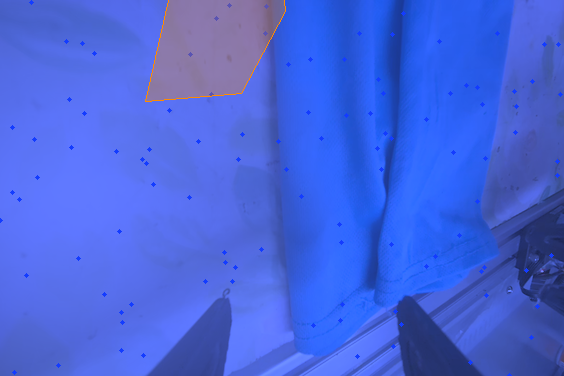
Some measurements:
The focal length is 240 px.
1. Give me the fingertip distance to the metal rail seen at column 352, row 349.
4.4 inches
